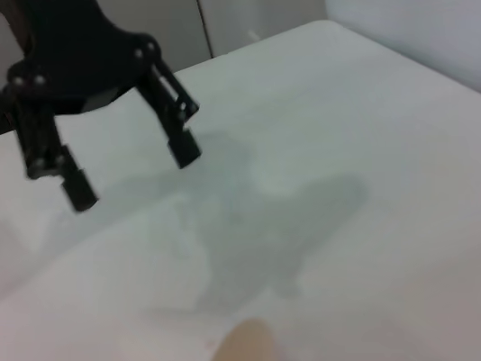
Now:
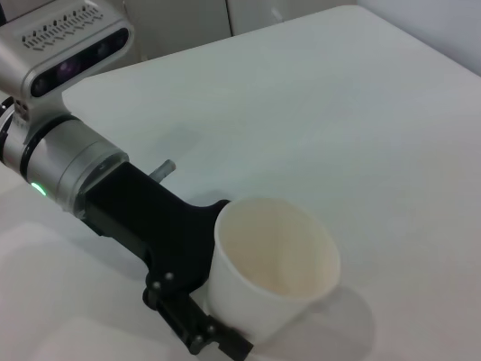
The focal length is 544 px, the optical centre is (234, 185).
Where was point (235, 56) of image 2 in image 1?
[214, 76]
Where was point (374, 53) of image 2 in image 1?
[346, 63]
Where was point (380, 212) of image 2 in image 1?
[362, 210]
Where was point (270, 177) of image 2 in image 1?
[255, 187]
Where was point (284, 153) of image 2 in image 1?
[267, 163]
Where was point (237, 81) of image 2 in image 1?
[217, 99]
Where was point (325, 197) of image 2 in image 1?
[309, 201]
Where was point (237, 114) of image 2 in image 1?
[219, 131]
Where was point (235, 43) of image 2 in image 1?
[213, 64]
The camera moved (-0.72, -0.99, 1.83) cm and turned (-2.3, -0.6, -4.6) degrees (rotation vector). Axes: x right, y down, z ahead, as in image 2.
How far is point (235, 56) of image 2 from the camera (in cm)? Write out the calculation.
In image 1: (214, 76)
Lens distortion: small
With the camera's turn undone = (214, 76) rotated by (2.3, 0.6, 4.6) degrees = (229, 52)
Shift in x = 229 - 235 = -6 px, too small to triangulate
Depth by eye ≈ 75.2 cm
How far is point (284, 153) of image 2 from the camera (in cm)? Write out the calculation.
In image 1: (267, 163)
Lens distortion: small
With the camera's turn undone = (267, 163) rotated by (2.3, 0.6, 4.6) degrees = (275, 144)
Shift in x = 275 - 284 = -9 px, too small to triangulate
Depth by eye ≈ 55.3 cm
